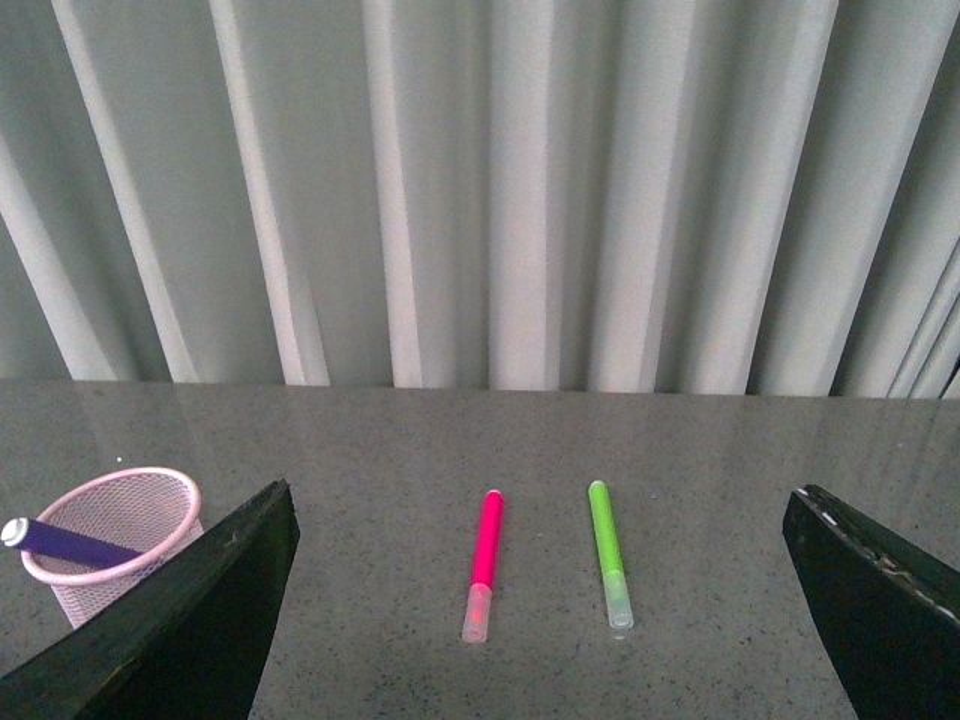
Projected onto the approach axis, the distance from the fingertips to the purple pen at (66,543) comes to 144 mm.
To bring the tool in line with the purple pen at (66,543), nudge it left.
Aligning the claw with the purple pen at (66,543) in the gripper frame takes 224 mm to the left and 164 mm down.
